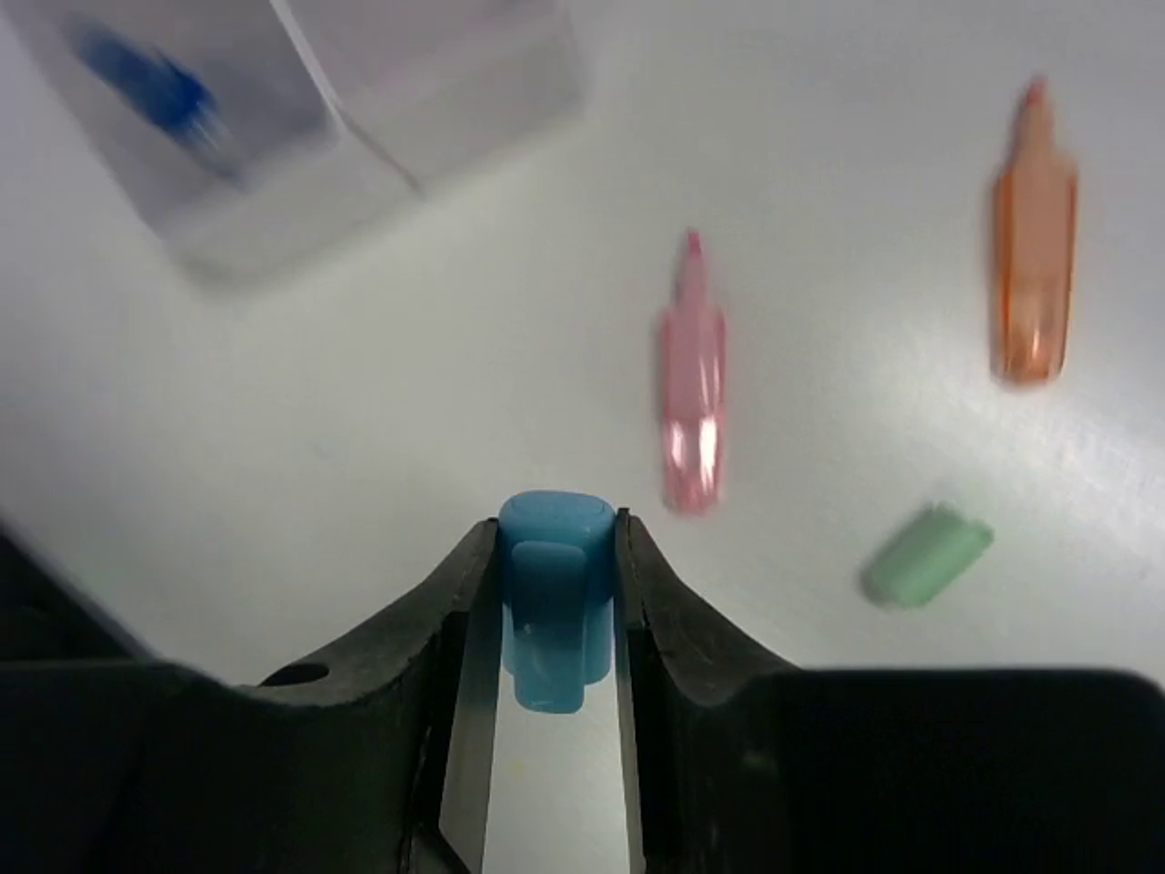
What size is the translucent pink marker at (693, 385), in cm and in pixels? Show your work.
Physical size ≈ 12.4 cm
Endpoints: (691, 232), (696, 512)
Size in the image = √((696 − 691)² + (512 − 232)²) = 280 px
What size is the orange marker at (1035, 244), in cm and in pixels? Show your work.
Physical size ≈ 12.8 cm
Endpoints: (1035, 81), (1035, 383)
Size in the image = 383 − 81 = 302 px
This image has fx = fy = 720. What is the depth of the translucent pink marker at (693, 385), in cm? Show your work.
Distance from the camera = focal length × physical size ÷ size in the image = 720 × 12.4 ÷ 280 = 31.9 cm
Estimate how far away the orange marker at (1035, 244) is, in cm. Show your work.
Distance from the camera = focal length × physical size ÷ size in the image = 720 × 12.8 ÷ 302 = 30.5 cm
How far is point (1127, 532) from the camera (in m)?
0.28
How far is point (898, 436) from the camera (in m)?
0.30
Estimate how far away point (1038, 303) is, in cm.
28.4
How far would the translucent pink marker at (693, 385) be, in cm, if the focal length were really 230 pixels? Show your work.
Distance from the camera = focal length × physical size ÷ size in the image = 230 × 12.4 ÷ 280 = 10.2 cm
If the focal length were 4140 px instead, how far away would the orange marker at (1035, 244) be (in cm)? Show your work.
Distance from the camera = focal length × physical size ÷ size in the image = 4140 × 12.8 ÷ 302 = 175.5 cm
